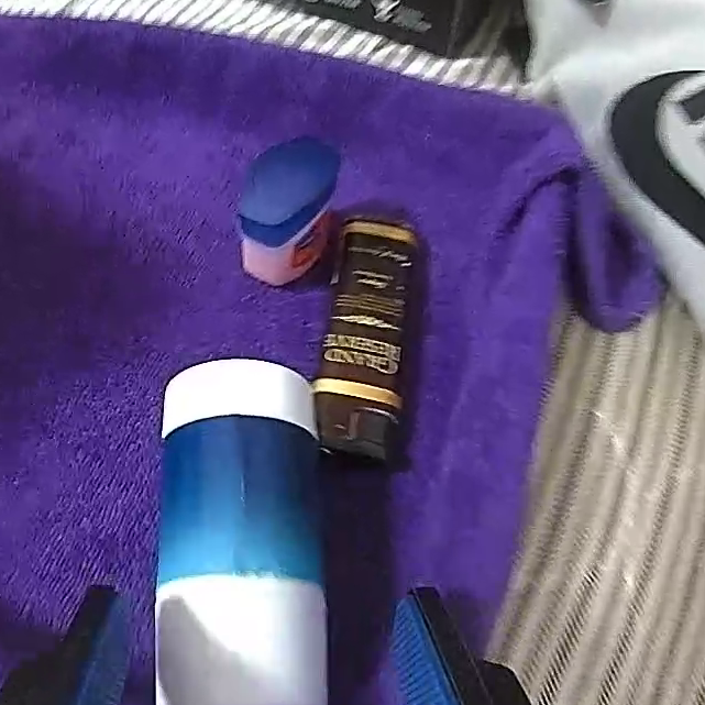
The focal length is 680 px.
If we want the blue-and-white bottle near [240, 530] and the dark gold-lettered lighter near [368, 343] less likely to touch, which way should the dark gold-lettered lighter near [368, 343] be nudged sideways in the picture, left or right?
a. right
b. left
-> a.
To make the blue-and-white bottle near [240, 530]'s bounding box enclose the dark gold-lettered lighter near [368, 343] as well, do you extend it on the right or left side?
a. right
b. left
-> a.
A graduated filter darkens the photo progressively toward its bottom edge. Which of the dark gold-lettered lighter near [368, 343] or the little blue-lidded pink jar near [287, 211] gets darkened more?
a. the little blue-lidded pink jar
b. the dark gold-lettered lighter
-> b.
